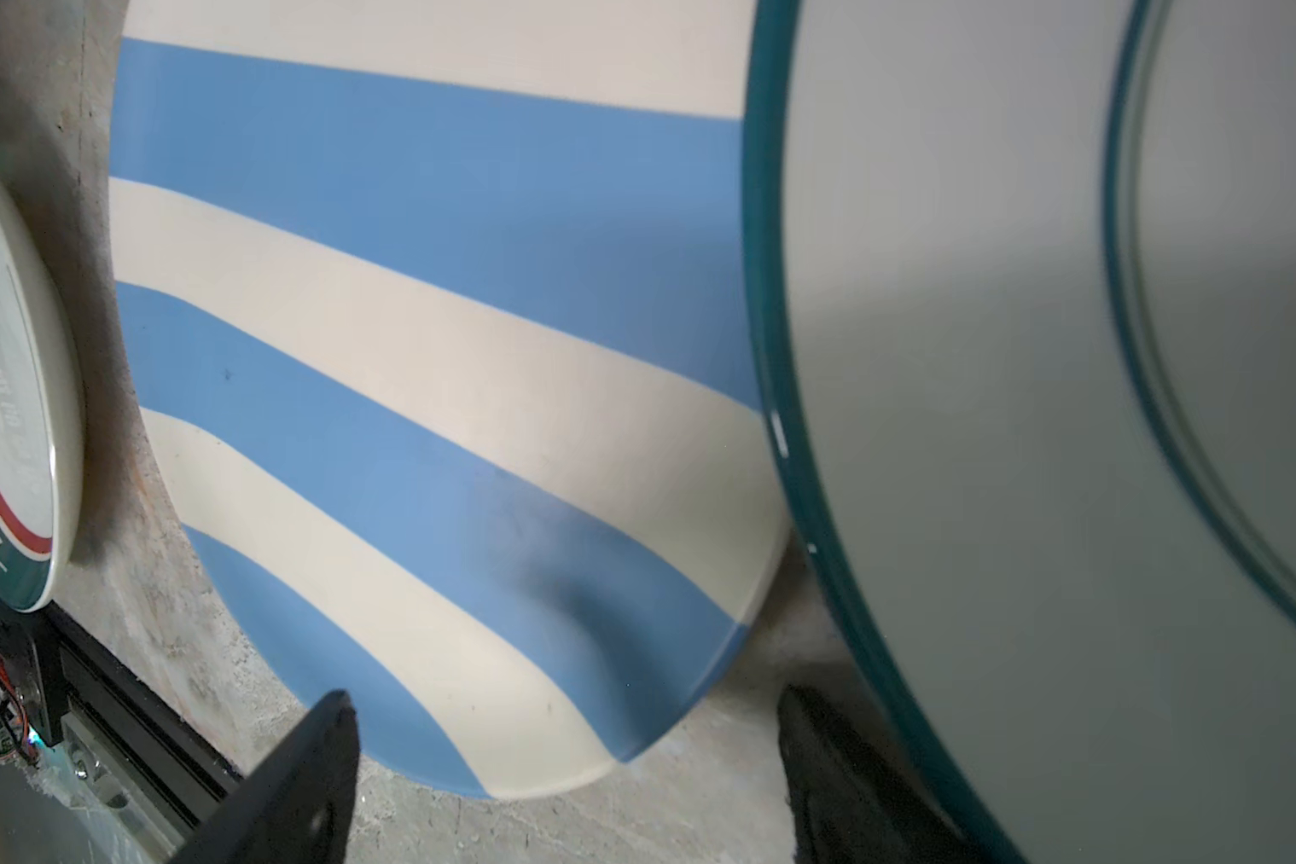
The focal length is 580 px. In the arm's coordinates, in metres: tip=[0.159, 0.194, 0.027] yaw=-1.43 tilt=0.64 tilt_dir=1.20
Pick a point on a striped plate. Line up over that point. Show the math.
Striped plate: pixel (432, 288)
Where the gripper would land: (605, 670)
Error right in the image ≈ -0.044 m
Error up in the image ≈ 0.066 m
Image right, in the arm's axes = (cos(yaw), sin(yaw)) = (cos(-1.43), sin(-1.43)) = (0.140, -0.990)
Image up, in the arm's axes = (-sin(yaw), cos(yaw)) = (0.990, 0.140)
Move = error right × image right + error up × image up = -0.044 × (0.140, -0.990) + 0.066 × (0.990, 0.140) = (0.059, 0.053) m
Goal = tip + move = (0.159, 0.194) + (0.059, 0.053) = (0.218, 0.247) m
Length of the move = √(0.059² + 0.053²) = 0.079 m
Lined up already (within 0.02 m)? 0.079 ≥ 0.02, so no
